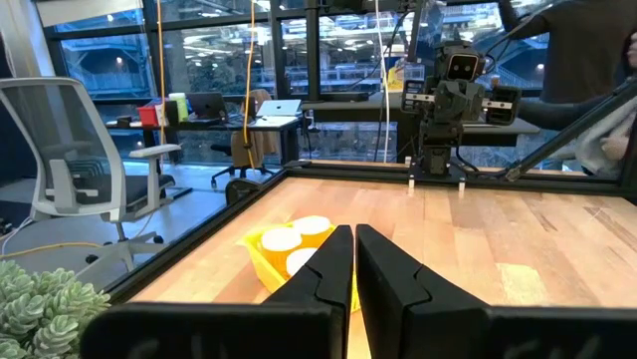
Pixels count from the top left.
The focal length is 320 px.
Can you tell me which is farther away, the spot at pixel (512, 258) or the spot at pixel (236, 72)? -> the spot at pixel (236, 72)
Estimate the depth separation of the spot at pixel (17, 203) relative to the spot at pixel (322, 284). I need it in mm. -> 2835mm
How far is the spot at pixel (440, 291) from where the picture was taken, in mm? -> 62mm
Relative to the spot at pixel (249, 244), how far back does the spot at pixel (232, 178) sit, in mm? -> 3119mm
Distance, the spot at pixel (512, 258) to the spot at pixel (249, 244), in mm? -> 357mm
